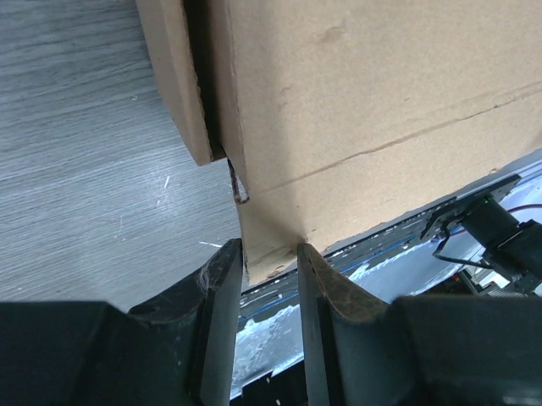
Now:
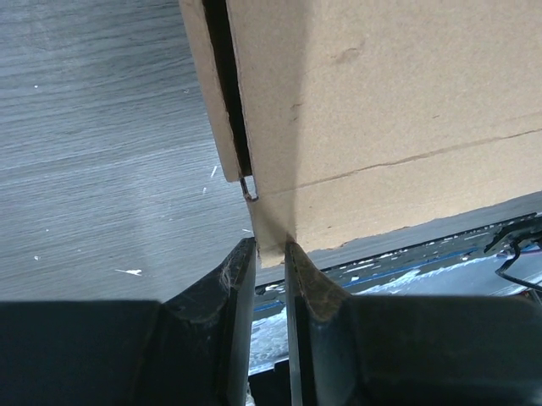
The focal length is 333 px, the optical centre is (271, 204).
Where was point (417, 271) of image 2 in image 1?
[367, 266]
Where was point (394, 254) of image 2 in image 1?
[344, 251]
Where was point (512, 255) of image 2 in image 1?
[443, 238]
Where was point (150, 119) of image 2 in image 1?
[97, 130]
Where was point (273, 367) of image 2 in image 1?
[240, 393]
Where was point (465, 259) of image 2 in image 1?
[405, 247]
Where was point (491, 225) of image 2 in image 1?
[423, 212]
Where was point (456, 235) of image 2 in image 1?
[395, 225]
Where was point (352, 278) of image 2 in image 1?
hidden
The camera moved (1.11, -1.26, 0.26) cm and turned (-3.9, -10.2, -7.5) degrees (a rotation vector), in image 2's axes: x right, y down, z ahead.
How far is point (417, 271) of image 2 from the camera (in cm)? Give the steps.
In image 1: (367, 266)
Lens distortion: small
Corrected for the turn = (367, 266) rotated by (3.9, 10.2, 7.5) degrees = (425, 263)
Shift in x = 425 - 417 = 8 px, too small to triangulate
Estimated depth ~ 48.0 cm
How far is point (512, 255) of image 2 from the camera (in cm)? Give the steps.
In image 1: (443, 238)
Lens distortion: small
Corrected for the turn = (443, 238) rotated by (3.9, 10.2, 7.5) degrees = (519, 247)
Shift in y = 247 - 255 = -8 px, too small to triangulate
Estimated depth ~ 55.0 cm
